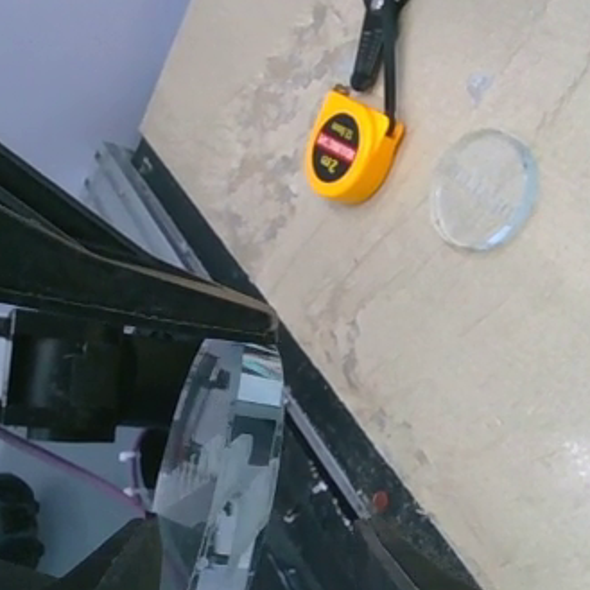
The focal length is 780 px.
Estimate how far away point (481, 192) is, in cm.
37.4
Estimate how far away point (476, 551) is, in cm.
36.1
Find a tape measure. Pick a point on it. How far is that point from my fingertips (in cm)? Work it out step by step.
Where the fingertips would meet: pixel (257, 521), depth ≈ 14.6 cm
Tape measure: pixel (354, 138), depth ≈ 42.9 cm
Ahead = object depth − fingertip depth = 42.9 − 14.6 = 28.3 cm
Right of the fingertips ≈ 4.9 cm
Down from the fingertips ≈ -14.1 cm
Distance = √(ahead² + right² + down²) = √(28.3² + 4.9² + (-14.1)²) = 32.0 cm
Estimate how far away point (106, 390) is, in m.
0.471
